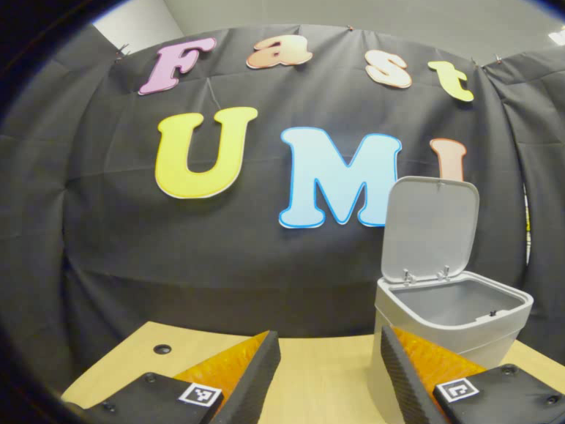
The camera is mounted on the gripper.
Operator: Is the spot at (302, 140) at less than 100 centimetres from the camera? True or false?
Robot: True
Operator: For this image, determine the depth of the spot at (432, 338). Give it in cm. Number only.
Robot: 17.2
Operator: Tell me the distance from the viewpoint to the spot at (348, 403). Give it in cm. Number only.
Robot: 29.5
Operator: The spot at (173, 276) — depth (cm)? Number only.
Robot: 61.4
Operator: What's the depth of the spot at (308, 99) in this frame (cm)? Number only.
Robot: 63.6
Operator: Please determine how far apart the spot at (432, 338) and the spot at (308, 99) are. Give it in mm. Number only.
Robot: 715
